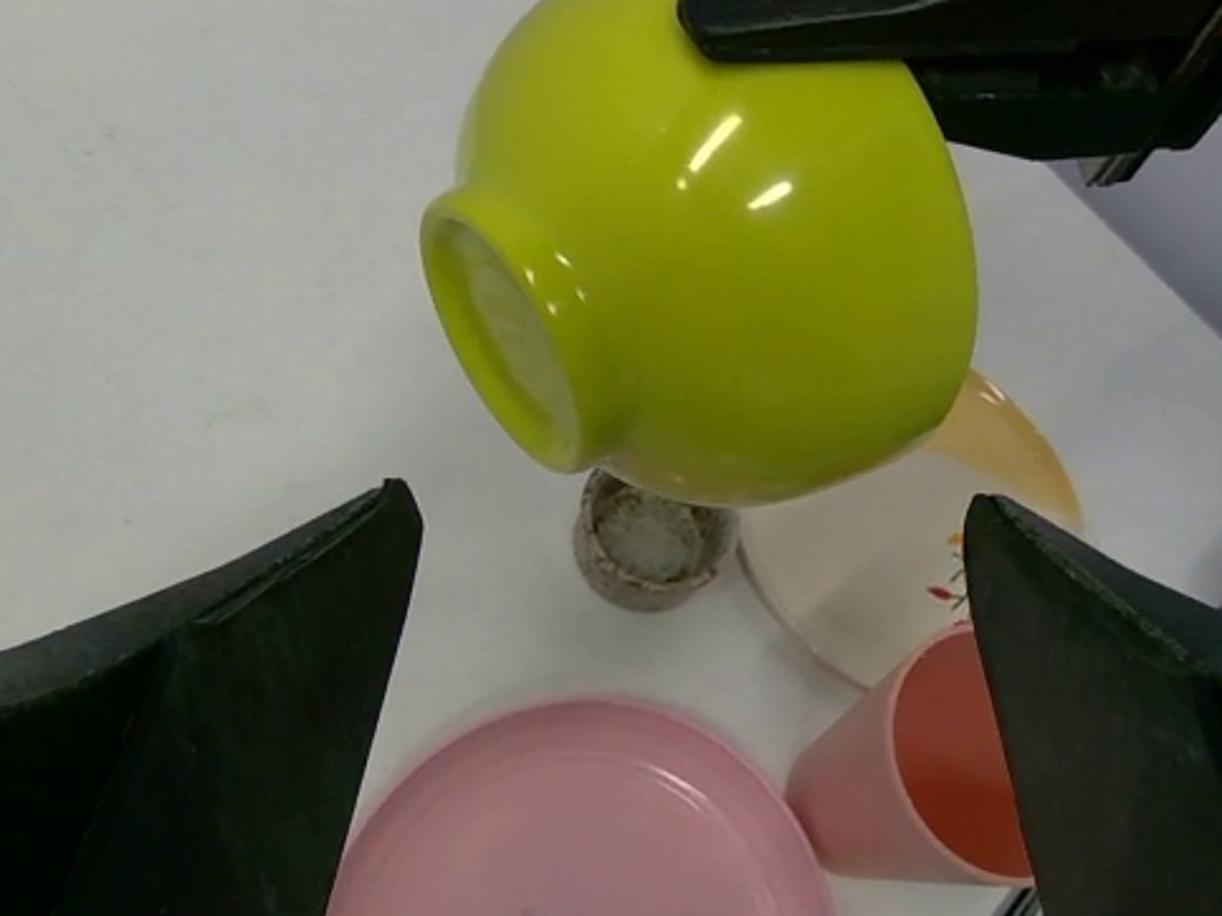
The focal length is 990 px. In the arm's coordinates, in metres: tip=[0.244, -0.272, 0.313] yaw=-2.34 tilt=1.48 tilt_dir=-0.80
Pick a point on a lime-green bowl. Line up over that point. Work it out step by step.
Lime-green bowl: pixel (699, 266)
Going straight down, the gripper lands at: (463, 837)
Offset right in the image ~ -0.007 m (as if seen from straight overhead; perspective puts the point's pixel right of the landing spot)
Offset up in the image ~ 0.027 m
Image right, in the arm's axes = (cos(yaw), sin(yaw)) = (cos(-2.34), sin(-2.34)) = (-0.696, -0.718)
Image up, in the arm's axes = (-sin(yaw), cos(yaw)) = (0.718, -0.696)
Move = offset right * image right + offset up * image up = -0.007 * (-0.696, -0.718) + 0.027 * (0.718, -0.696) = (0.024, -0.014) m
Target = tip + move = (0.244, -0.272) + (0.024, -0.014) = (0.268, -0.286) m
Length of the move = sqrt(0.024**2 + (-0.014)**2) = 0.028 m
Lined up before the move (within 0.02 m)? 0.028 >= 0.02, so no
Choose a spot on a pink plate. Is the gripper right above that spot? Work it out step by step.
Pink plate: pixel (588, 843)
Going straight down, the gripper lands at: (463, 837)
Offset right in the image ~ 0.050 m
Offset up in the image ~ 0.002 m
Image right, in the arm's axes = (cos(yaw), sin(yaw)) = (cos(-2.34), sin(-2.34)) = (-0.696, -0.718)
Image up, in the arm's axes = (-sin(yaw), cos(yaw)) = (0.718, -0.696)
Move = offset right * image right + offset up * image up = 0.050 * (-0.696, -0.718) + 0.002 * (0.718, -0.696) = (-0.033, -0.037) m
Target = tip + move = (0.244, -0.272) + (-0.033, -0.037) = (0.211, -0.309) m
Length of the move = sqrt((-0.033)**2 + (-0.037)**2) = 0.050 m
Lined up (within 0.02 m)? 0.050 >= 0.02, so no
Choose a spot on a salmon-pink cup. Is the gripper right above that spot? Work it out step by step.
Salmon-pink cup: pixel (942, 798)
Going straight down, the gripper lands at: (463, 837)
Offset right in the image ~ 0.180 m
Offset up in the image ~ 0.018 m
Image right, in the arm's axes = (cos(yaw), sin(yaw)) = (cos(-2.34), sin(-2.34)) = (-0.696, -0.718)
Image up, in the arm's axes = (-sin(yaw), cos(yaw)) = (0.718, -0.696)
Move = offset right * image right + offset up * image up = 0.180 * (-0.696, -0.718) + 0.018 * (0.718, -0.696) = (-0.112, -0.142) m
Target = tip + move = (0.244, -0.272) + (-0.112, -0.142) = (0.132, -0.414) m
Length of the move = sqrt((-0.112)**2 + (-0.142)**2) = 0.181 m
Lined up (within 0.02 m)? 0.181 >= 0.02, so no
